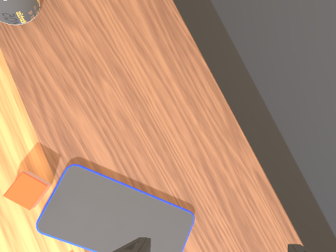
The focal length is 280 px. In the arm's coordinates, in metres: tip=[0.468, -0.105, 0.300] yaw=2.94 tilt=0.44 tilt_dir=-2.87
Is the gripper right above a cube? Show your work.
Cube: at (27, 190)
Where the gripper would land: (150, 201)
Gap right in the image ~ -0.122 m
Gap up in the image ~ 0.013 m
Image right, in the arm's axes = (cos(yaw), sin(yaw)) = (cos(2.94), sin(2.94)) = (-0.980, 0.200)
Image up, in the arm's axes = (-sin(yaw), cos(yaw)) = (-0.200, -0.980)
Move = gap right * image right + gap up * image up = -0.122 * (-0.980, 0.200) + 0.013 * (-0.200, -0.980) = (0.117, -0.037) m
Goal = tip + move = (0.468, -0.105) + (0.117, -0.037) = (0.585, -0.142) m
Distance to move = sqrt(0.117**2 + (-0.037)**2) = 0.123 m
Lined up (within 0.02 m)? 0.123 >= 0.02, so no
